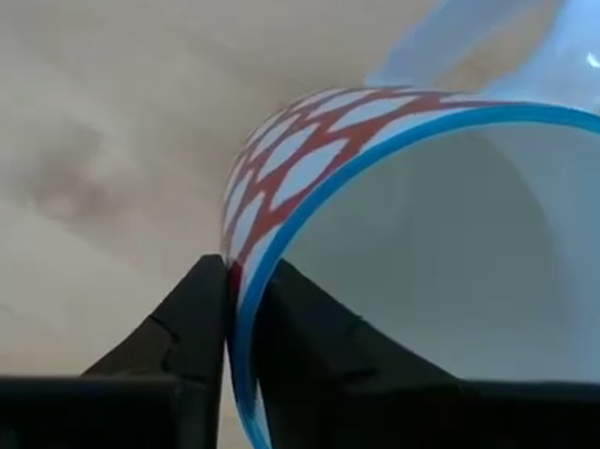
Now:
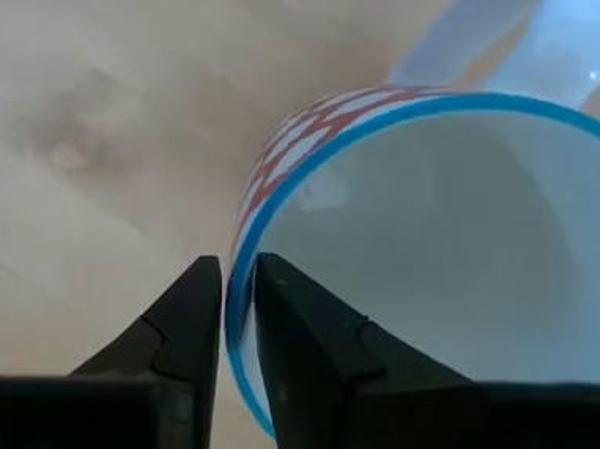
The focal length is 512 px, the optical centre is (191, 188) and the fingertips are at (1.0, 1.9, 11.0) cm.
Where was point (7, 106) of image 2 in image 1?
[5, 164]
